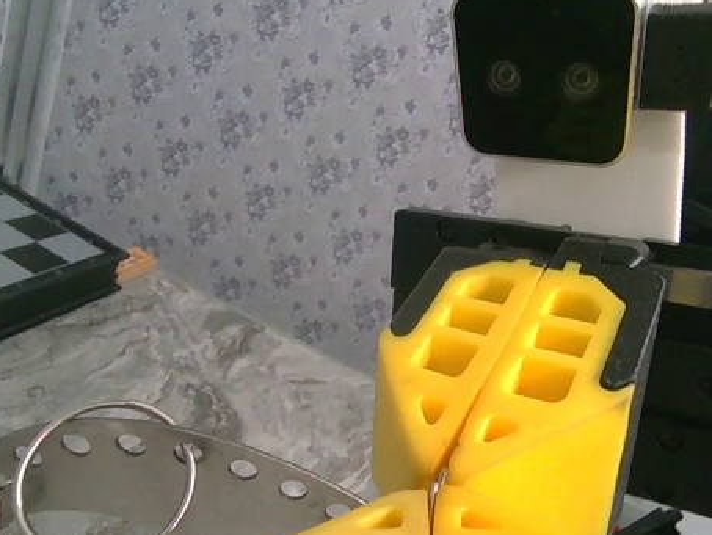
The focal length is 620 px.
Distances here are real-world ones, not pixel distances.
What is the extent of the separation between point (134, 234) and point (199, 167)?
0.134 metres

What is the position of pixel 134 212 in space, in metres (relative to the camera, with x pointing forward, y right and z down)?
(0.801, -0.275, -0.068)

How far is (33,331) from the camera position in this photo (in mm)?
554

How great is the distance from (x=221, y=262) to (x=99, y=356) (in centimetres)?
25.2

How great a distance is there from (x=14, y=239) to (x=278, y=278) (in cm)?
28.4

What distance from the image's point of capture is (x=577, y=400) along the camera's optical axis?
0.101 m

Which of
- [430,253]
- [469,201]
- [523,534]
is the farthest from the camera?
[469,201]

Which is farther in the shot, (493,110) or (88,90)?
(88,90)

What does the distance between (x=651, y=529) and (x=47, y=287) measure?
51.9 centimetres

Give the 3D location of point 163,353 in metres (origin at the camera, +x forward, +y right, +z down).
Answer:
(0.593, -0.179, 0.081)

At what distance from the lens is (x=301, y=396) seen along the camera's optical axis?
61.4 centimetres

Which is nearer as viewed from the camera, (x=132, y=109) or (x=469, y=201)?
(x=469, y=201)

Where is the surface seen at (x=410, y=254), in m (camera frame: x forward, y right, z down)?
(0.174, 0.015, -0.003)

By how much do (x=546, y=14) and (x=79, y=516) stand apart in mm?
422

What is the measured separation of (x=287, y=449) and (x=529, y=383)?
461mm

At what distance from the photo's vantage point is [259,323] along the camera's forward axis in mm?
697

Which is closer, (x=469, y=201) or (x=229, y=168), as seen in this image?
(x=469, y=201)

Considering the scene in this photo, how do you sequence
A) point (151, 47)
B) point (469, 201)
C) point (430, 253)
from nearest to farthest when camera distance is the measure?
point (430, 253), point (469, 201), point (151, 47)

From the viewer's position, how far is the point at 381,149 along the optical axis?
0.689 metres

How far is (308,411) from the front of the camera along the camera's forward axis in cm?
59.8

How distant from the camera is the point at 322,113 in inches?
27.40

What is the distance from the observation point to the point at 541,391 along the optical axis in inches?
4.34

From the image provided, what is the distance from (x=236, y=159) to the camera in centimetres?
74.2
